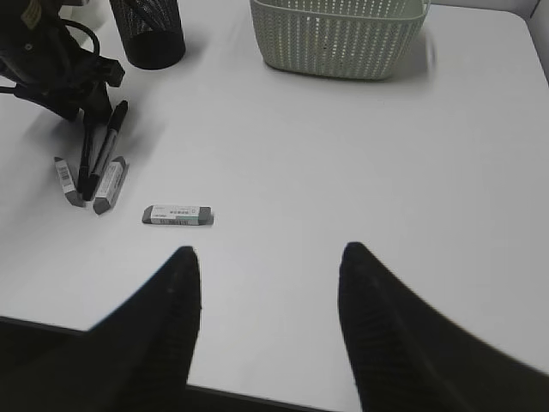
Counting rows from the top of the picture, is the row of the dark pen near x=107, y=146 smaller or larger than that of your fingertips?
smaller
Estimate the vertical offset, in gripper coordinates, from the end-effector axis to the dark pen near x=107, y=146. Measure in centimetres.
down 6.4 cm
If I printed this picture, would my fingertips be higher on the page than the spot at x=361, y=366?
yes
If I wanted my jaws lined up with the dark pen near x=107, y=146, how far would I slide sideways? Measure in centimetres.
left 16.2 cm
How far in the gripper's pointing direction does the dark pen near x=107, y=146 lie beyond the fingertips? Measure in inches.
around 12.4 in
